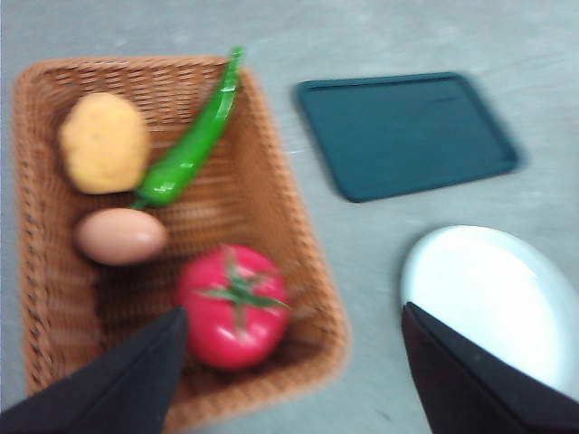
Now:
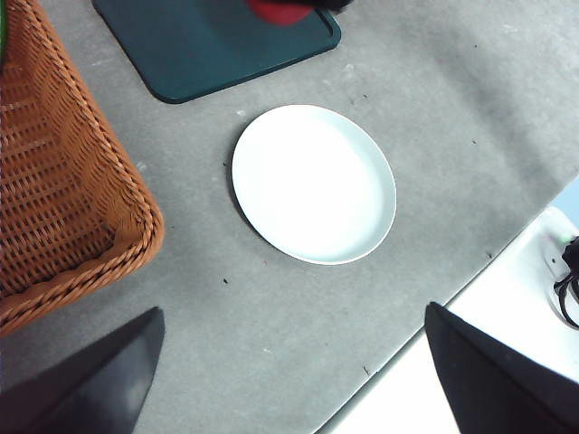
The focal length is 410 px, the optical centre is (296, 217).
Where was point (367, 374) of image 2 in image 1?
out of view
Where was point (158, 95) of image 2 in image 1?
[344, 193]
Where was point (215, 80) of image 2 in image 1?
[397, 186]
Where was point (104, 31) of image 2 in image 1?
[303, 124]
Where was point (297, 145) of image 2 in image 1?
[475, 268]
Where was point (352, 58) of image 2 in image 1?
[536, 184]
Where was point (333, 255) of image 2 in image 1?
hidden
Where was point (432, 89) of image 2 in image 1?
out of view
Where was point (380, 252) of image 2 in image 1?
hidden
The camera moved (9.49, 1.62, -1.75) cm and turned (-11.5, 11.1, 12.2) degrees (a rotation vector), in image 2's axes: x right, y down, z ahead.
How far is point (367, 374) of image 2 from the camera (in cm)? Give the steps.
Match in image 1: out of view, so can't triangulate
Depth by eye ≈ 39.6 cm
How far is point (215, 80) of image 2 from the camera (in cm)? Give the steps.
Match in image 1: (397, 186)
Lens distortion: small
Without the rotation = (397, 186) rotated by (11.5, -11.1, -12.2) degrees = (301, 90)
Disparity in x = 301 - 215 = 86 px
Pixels from centre = 301 - 296 = 5 px
Depth = (focal length × move right - pixels from centre × move ahead) / disparity = (410 × 9.49 - 5 × (-1.75)) / 86 = (3890.9 - (-8.75)) / 86 = 3899.65 / 86 = 45.3 cm
